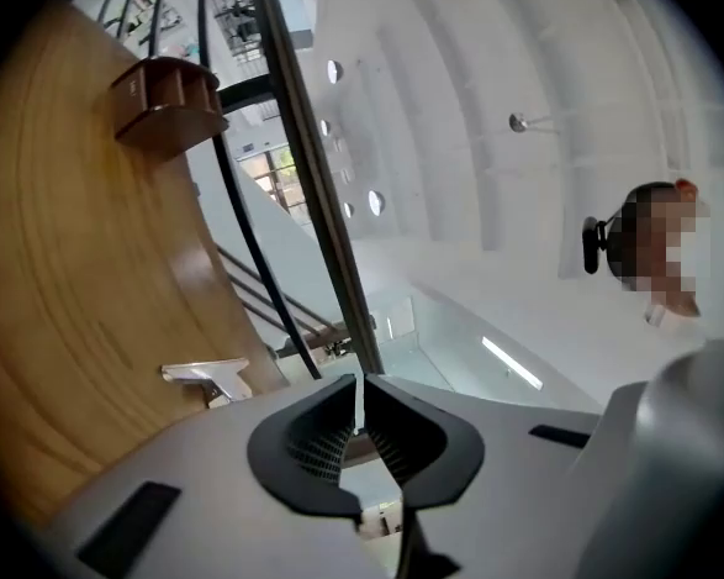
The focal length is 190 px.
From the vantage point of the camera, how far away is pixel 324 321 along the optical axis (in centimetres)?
225.7

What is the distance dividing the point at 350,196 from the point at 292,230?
4673mm

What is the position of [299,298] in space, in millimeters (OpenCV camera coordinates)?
(-728, 103, 2094)

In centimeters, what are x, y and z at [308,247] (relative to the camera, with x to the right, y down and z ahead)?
(-58.0, -45.8, 196.0)

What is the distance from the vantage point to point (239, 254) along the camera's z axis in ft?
5.632

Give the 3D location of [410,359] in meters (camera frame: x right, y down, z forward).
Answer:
(1.036, 1.524, 3.834)

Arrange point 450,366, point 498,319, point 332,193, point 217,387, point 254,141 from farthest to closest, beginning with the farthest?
point 254,141 → point 450,366 → point 498,319 → point 332,193 → point 217,387

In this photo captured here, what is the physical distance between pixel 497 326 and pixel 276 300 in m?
1.797

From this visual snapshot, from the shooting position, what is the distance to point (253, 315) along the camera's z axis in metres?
1.962

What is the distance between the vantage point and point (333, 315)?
2304 millimetres

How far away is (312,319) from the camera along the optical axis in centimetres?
220.7

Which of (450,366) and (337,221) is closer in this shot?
(337,221)

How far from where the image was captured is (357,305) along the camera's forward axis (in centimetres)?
54.2

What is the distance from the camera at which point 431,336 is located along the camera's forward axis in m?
4.026

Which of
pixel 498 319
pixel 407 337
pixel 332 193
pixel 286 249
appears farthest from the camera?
pixel 407 337

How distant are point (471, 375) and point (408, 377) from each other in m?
1.196

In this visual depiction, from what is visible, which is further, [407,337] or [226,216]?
[407,337]

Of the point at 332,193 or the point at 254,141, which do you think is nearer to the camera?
the point at 332,193

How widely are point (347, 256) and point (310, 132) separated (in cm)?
32.8

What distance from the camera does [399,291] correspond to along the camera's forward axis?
3456 millimetres

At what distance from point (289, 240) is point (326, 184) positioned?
1640 mm

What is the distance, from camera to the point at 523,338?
1.235 m

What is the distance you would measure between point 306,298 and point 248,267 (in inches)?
28.70
